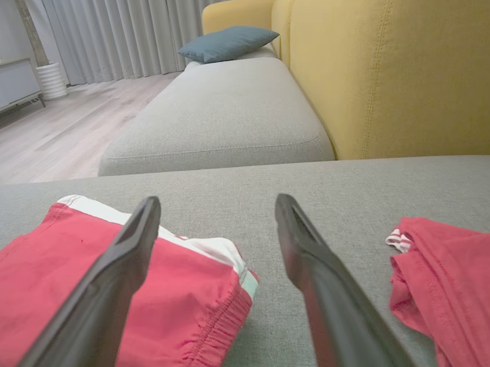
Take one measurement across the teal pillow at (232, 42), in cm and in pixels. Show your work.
True size ≈ 52.7 cm
Opposite edges: (186, 57), (272, 30)
Apparent size = √((272 - 186)² + (57 - 30)²) = 90 px
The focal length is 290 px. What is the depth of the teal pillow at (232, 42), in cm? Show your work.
Depth = focal length · true size / apparent size = 290 · 52.7 / 90 = 169.8 cm
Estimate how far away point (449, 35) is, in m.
0.41
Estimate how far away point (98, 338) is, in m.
0.06
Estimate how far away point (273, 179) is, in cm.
40.0
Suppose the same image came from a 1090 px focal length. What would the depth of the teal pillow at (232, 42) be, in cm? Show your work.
Depth = focal length · true size / apparent size = 1090 · 52.7 / 90 = 638.3 cm
